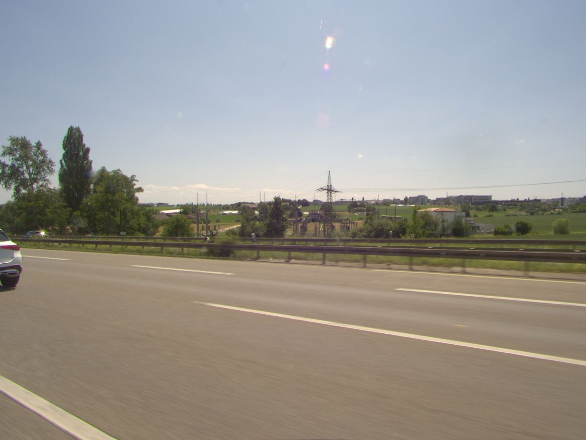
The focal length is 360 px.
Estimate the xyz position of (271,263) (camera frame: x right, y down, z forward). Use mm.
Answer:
(-966, 1900, 16238)

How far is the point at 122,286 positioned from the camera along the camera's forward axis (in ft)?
32.0

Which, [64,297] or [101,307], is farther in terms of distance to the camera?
[64,297]

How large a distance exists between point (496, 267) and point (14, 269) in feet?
50.7

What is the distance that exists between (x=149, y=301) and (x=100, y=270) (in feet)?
23.9

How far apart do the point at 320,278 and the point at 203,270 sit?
16.0ft

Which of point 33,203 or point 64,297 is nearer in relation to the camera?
point 64,297

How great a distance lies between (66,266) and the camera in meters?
15.6

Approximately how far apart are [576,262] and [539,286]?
2.57 metres

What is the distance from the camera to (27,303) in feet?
25.5

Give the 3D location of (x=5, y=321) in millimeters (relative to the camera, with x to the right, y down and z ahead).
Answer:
(-4740, 1618, 6224)

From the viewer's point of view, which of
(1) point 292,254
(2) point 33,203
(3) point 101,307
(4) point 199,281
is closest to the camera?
(3) point 101,307

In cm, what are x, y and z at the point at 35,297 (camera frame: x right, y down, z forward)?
(-566, 165, 827)

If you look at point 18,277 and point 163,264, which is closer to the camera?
point 18,277

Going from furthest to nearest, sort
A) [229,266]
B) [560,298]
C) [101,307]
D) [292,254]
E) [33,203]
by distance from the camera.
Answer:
[33,203] → [292,254] → [229,266] → [560,298] → [101,307]

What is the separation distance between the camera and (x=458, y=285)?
9.59 metres

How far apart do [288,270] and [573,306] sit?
353 inches

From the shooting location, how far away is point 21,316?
21.4 ft

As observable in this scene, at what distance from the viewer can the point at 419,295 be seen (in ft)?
26.6

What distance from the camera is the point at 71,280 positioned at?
11161mm

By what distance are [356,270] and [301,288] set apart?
4.47m

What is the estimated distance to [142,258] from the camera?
1949 centimetres

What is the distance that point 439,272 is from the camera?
12577 mm
